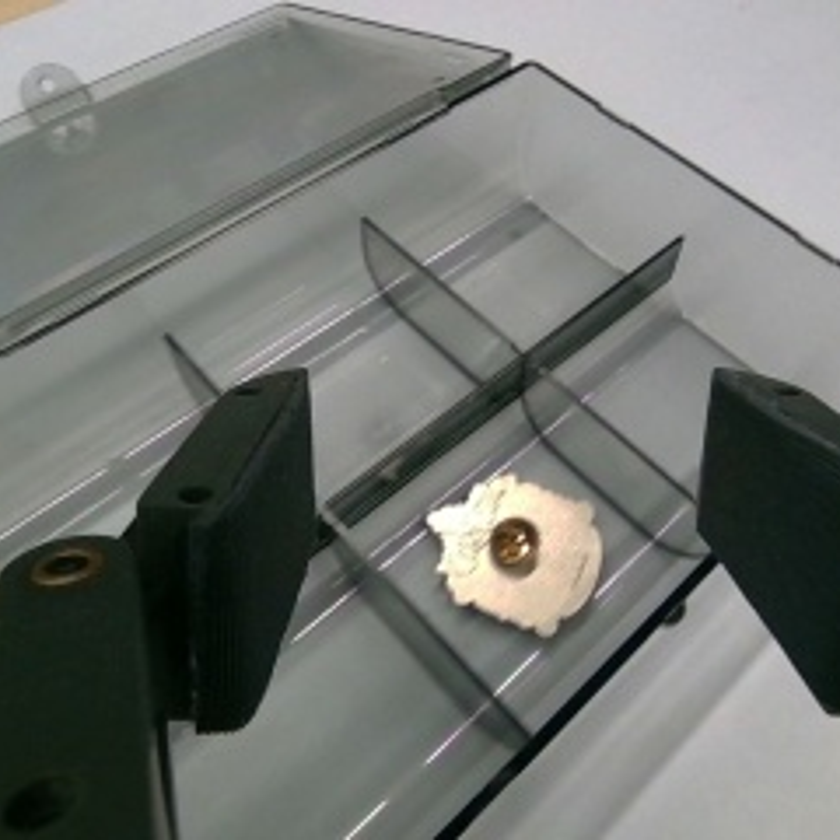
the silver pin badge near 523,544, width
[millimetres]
I'd estimate 41 mm.
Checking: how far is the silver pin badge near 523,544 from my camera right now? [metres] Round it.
Its depth is about 0.17 m.
